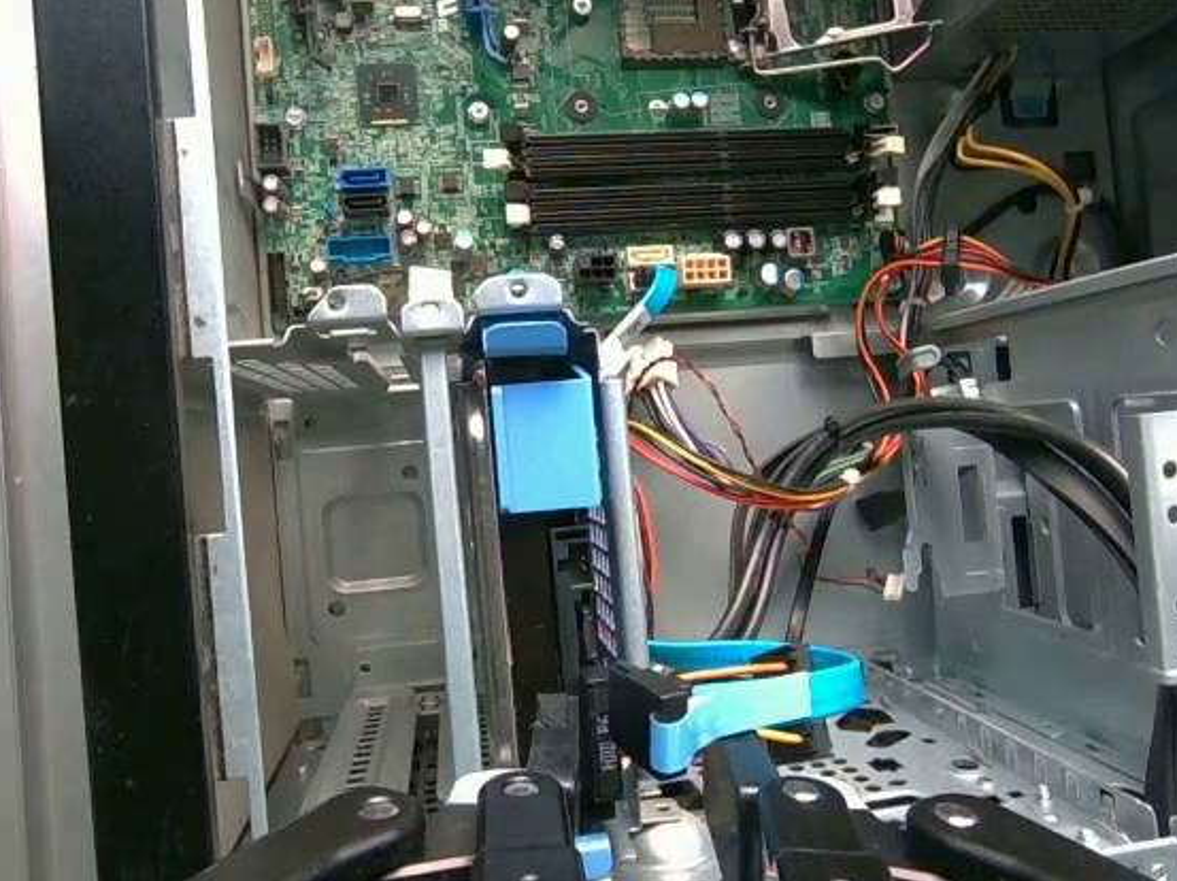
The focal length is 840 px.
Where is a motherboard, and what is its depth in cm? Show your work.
Pixel: (501, 86)
Edges: (255, 111), (887, 99)
Size in the image = √((887 − 255)² + (111 − 99)²) = 632 px
Actual size ≈ 24.4 cm
Depth = focal length × actual size ÷ size in the image = 840 × 24.4 ÷ 632 = 32.4 cm
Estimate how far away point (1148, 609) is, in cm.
18.9
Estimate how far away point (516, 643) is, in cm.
17.4
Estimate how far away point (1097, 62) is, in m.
0.350
